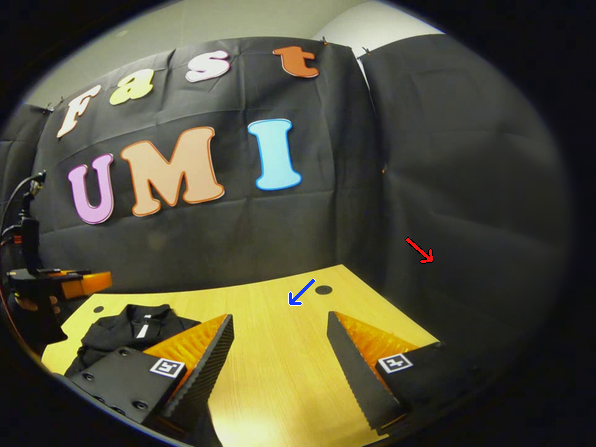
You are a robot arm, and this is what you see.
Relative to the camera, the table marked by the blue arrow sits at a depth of 55 centimetres.
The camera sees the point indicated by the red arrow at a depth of 72 centimetres.
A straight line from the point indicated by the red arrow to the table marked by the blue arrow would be 62 centimetres long.
